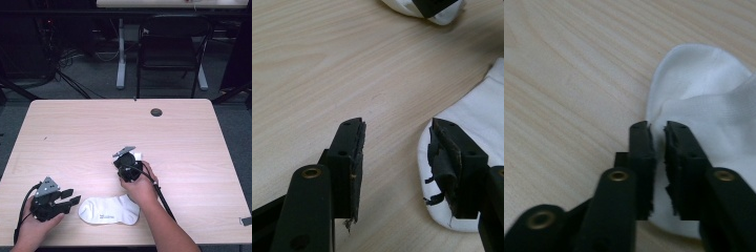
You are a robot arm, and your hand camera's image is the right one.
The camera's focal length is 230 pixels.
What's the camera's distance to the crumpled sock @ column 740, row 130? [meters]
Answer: Its depth is about 0.093m.
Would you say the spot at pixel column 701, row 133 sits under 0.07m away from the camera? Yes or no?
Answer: No
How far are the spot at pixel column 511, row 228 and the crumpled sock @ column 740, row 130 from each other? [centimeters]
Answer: 8.6cm or so.
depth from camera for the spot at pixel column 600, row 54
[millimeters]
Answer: Approximately 144mm.
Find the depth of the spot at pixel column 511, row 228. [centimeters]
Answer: 5.4cm, roughly.
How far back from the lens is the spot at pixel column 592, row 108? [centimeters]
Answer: It's about 13.1cm away.
